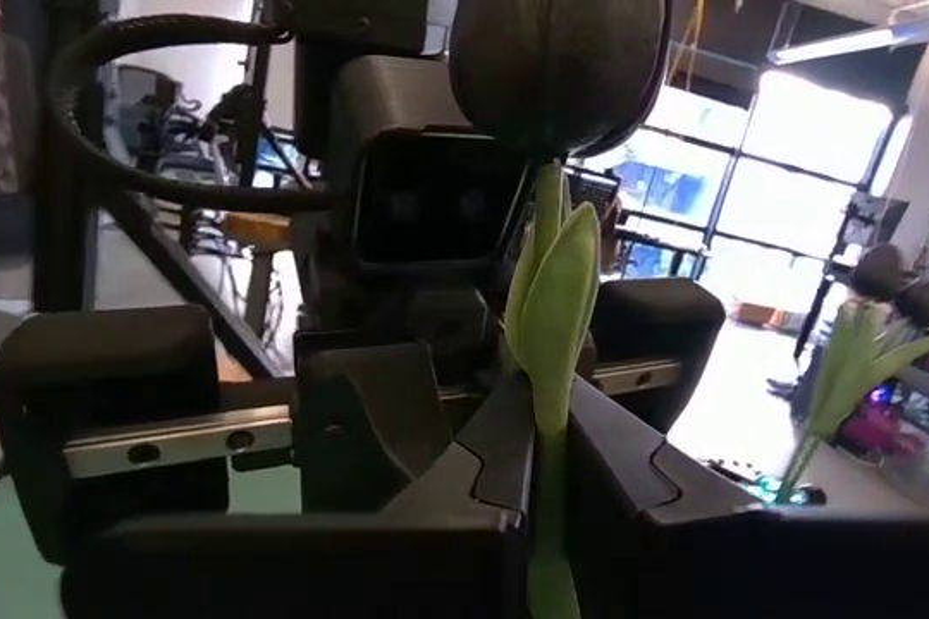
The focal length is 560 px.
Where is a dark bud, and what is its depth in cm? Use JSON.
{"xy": [556, 64], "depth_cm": 8.1}
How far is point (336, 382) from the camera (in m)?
0.12
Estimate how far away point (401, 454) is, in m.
0.12
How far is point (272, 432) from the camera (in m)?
0.14
